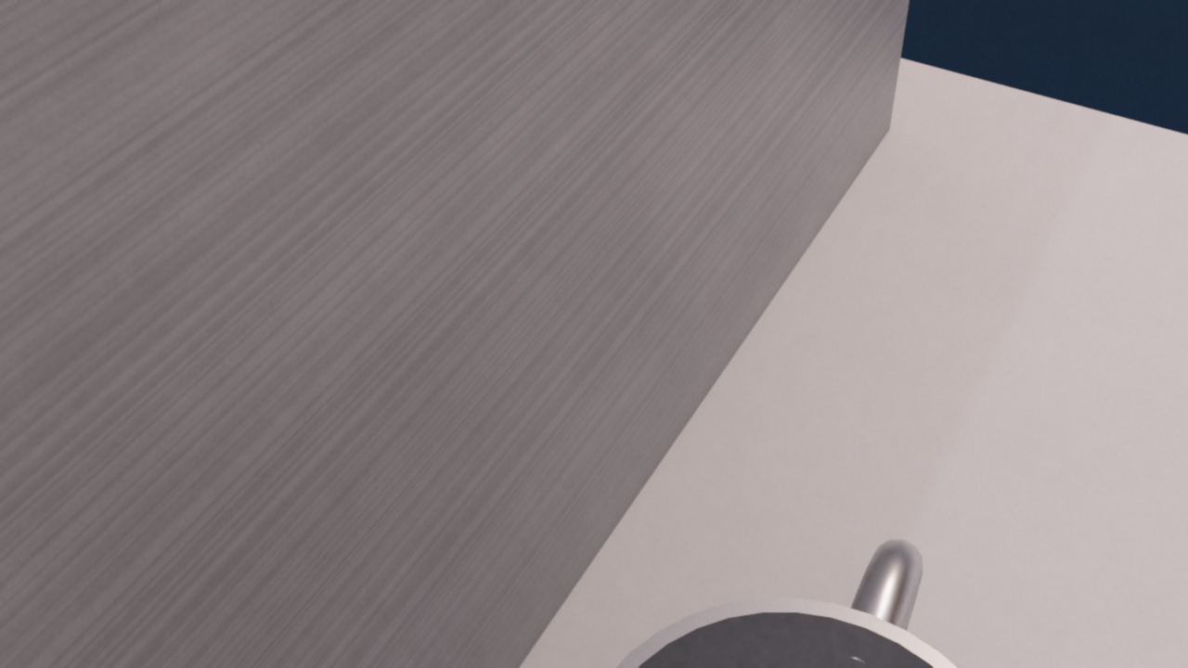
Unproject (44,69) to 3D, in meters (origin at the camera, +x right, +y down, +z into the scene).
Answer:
(-0.056, -0.027, 0.114)

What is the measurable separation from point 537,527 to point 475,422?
54 millimetres

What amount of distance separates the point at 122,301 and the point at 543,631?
7.20 inches

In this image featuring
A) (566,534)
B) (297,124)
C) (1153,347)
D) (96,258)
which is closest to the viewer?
(96,258)

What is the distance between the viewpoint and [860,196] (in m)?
0.411

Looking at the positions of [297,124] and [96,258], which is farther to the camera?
[297,124]

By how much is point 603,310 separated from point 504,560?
0.061 metres

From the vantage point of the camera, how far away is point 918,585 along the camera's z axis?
0.243 m

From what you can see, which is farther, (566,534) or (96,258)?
(566,534)

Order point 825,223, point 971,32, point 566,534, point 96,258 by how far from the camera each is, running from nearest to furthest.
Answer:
1. point 96,258
2. point 566,534
3. point 825,223
4. point 971,32

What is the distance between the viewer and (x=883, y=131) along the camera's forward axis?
1.409ft

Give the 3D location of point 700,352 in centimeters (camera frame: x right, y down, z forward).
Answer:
(3.1, 0.5, 32.7)

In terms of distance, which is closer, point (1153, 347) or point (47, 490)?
point (47, 490)

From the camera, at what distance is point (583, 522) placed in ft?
0.954

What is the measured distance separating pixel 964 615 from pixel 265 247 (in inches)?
8.37

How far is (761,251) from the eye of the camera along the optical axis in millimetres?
346

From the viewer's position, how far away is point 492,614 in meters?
0.260

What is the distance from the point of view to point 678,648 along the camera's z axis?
0.204 meters

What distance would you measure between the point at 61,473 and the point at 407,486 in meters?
0.079

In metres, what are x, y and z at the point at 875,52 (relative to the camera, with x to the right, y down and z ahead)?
(0.096, -0.096, 0.383)

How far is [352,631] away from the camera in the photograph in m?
0.206

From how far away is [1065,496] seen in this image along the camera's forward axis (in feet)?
1.026
